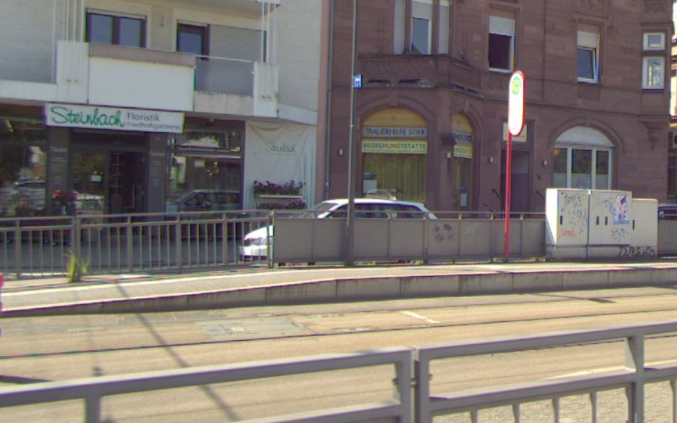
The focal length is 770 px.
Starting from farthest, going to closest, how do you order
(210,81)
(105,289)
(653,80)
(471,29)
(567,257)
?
(653,80) > (471,29) > (210,81) > (567,257) > (105,289)

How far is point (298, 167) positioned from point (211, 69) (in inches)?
143

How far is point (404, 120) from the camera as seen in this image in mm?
23867

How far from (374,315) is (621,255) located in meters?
7.72

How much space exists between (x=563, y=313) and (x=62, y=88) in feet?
46.2

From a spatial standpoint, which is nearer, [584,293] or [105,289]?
[105,289]

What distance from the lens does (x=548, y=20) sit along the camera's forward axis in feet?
86.4

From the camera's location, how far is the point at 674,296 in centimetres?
1166

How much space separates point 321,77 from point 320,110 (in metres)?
0.96

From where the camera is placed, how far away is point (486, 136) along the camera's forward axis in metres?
25.7

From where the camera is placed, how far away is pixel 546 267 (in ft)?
41.8

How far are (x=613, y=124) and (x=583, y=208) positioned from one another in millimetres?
13910

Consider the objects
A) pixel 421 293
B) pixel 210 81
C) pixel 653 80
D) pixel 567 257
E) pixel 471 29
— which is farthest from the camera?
pixel 653 80

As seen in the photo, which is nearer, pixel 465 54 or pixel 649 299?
pixel 649 299

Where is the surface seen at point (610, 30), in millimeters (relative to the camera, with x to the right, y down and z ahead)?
(10160, -6566, 27435)

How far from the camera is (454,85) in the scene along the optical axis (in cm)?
2456

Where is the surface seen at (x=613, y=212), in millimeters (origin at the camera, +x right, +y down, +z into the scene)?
(5704, 42, 15361)

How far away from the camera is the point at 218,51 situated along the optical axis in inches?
897

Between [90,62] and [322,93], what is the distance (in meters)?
6.58

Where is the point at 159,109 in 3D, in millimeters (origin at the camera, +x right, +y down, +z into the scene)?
(-4379, -2469, 20589)

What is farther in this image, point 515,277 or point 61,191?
point 61,191

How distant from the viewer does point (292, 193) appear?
23.1m

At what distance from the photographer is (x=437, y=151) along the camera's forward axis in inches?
905
